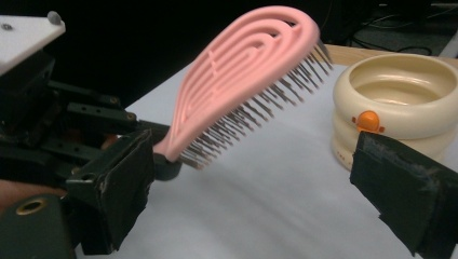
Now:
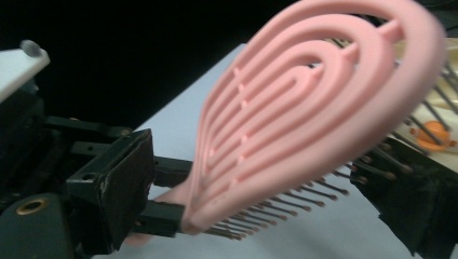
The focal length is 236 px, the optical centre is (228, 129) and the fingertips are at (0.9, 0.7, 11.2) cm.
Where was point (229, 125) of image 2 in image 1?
[204, 88]
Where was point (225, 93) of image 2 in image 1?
[201, 67]
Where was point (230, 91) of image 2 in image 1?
[205, 66]
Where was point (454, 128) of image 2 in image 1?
[383, 117]
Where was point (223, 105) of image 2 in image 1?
[199, 75]
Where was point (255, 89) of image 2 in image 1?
[223, 63]
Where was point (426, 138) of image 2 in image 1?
[363, 125]
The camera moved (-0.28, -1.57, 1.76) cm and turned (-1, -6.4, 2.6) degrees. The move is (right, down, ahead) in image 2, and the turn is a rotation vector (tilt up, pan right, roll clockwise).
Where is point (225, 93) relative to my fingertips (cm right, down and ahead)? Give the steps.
Match in image 1: (201, 67)
Lens distortion: small
With the camera's turn undone = (201, 67) rotated by (1, 6.4, -2.6) degrees = (225, 64)
Parallax in y = 64 − 93 = -29 px
Pixels from centre = 64 − 129 = -65 px
Depth = (focal length × move down − pixels from centre × move ahead) / parallax = (236 × (-1.57) − (-65) × 1.76) / (-29) = (-370.52 − (-114.4)) / (-29) = -256.12 / (-29) = 8.8 cm
Right of the camera = (x − centre x) × depth / focal length = (225 − 228) × 8.8 / 236 = -0.1 cm
Down from the camera = (y − centre y) × depth / focal length = (93 − 129) × 8.8 / 236 = -1.3 cm
Offset = (right, down, depth) − fingertips = (-0.1, -1.3, 8.8) − (0.9, 0.7, 11.2) = (-1.0, -2.0, -2.4) cm
Would the fingertips close on that exact spot? no
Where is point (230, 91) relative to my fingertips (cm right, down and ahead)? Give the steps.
Match in image 1: (205, 66)
Lens distortion: small
With the camera's turn undone = (205, 66) rotated by (1, 6.4, -2.6) degrees = (228, 62)
Parallax in y = 62 − 91 = -29 px
Pixels from centre = 62 − 129 = -67 px
Depth = (focal length × move down − pixels from centre × move ahead) / parallax = (236 × (-1.57) − (-67) × 1.76) / (-29) = (-370.52 − (-117.92)) / (-29) = -252.6 / (-29) = 8.7 cm
Right of the camera = (x − centre x) × depth / focal length = (230 − 228) × 8.7 / 236 = 0.1 cm
Down from the camera = (y − centre y) × depth / focal length = (91 − 129) × 8.7 / 236 = -1.4 cm
Offset = (right, down, depth) − fingertips = (0.1, -1.4, 8.7) − (0.9, 0.7, 11.2) = (-0.8, -2.1, -2.5) cm
Would the fingertips close on that exact spot? no
